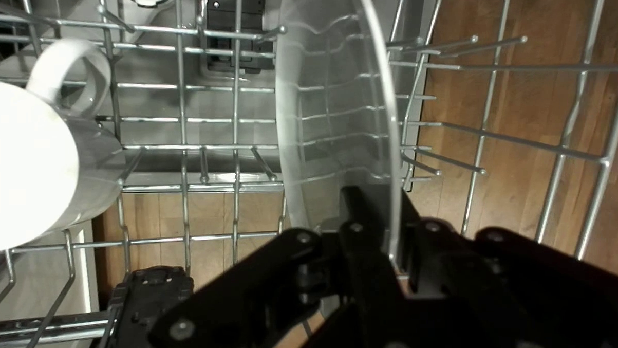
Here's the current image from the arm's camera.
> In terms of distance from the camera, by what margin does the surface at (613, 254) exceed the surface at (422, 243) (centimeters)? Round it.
119 cm
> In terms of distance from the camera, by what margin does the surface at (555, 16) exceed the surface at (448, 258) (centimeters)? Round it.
92 cm
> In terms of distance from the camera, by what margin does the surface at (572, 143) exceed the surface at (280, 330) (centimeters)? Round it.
104 cm
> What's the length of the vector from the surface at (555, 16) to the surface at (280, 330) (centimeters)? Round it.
123 cm
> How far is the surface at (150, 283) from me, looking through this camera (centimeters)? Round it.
30 cm
